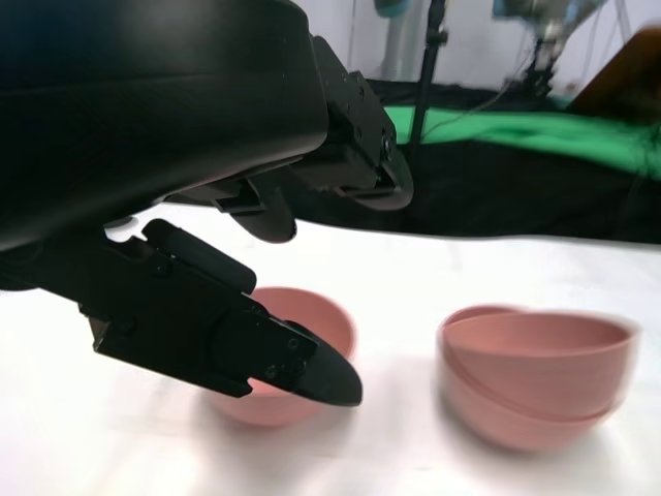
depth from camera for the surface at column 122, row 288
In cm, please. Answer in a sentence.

The distance between the lens and the surface at column 122, row 288 is 8.2 centimetres.

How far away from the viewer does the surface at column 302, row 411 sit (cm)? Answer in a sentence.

The distance between the camera and the surface at column 302, row 411 comes out to 26.9 centimetres.

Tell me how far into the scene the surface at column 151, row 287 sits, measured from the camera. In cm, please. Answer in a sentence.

The surface at column 151, row 287 is at a depth of 8.5 centimetres.

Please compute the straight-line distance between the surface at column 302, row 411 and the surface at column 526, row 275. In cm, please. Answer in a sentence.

The surface at column 526, row 275 lies at a distance from the surface at column 302, row 411 of about 34.7 centimetres.

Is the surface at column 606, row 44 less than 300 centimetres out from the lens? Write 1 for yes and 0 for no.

1

